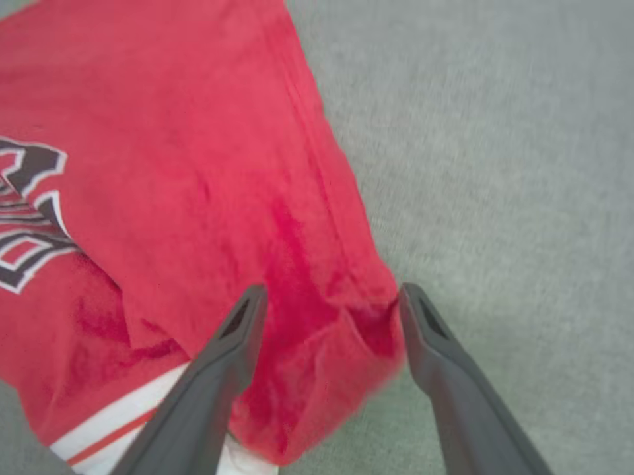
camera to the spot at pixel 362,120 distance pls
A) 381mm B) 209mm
B)
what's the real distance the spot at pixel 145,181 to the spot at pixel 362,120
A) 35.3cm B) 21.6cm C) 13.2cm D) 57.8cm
C)
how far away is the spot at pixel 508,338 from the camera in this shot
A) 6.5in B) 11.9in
A)
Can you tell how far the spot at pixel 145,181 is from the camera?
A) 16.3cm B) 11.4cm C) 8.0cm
A)
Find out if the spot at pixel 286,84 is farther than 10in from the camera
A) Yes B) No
B)
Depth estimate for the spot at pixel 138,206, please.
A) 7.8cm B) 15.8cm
B)
